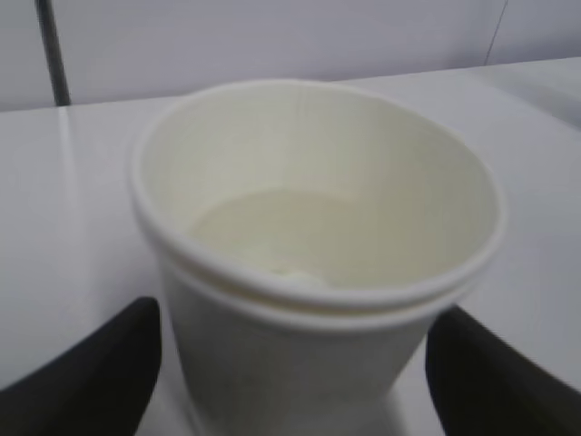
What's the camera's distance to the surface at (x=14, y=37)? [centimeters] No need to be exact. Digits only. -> 26
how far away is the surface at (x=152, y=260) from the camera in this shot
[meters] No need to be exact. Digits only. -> 0.18
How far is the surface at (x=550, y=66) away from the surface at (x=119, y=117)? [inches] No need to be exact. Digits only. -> 16
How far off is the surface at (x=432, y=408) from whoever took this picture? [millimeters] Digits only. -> 139
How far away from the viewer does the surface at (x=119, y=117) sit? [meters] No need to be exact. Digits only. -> 0.27
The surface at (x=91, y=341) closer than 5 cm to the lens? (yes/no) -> no
